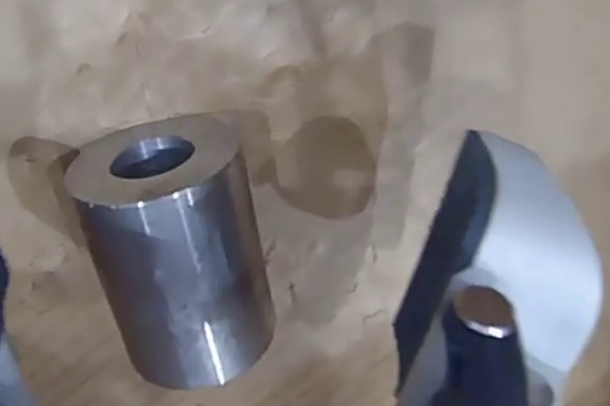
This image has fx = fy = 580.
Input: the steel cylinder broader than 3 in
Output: No.
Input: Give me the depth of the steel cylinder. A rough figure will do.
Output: About 4 in from the camera.
